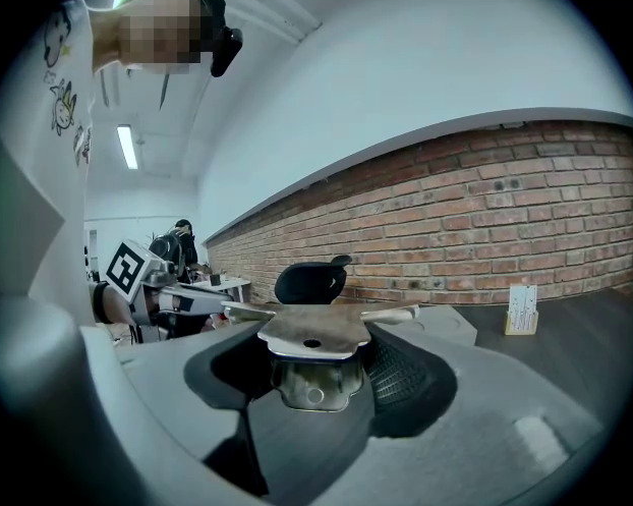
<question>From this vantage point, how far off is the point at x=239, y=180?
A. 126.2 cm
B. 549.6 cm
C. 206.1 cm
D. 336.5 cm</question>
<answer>A</answer>
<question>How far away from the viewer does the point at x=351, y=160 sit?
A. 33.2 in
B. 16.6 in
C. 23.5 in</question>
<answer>C</answer>
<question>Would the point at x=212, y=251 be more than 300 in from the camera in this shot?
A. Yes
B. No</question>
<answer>B</answer>
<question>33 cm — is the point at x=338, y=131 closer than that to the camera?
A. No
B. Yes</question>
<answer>A</answer>
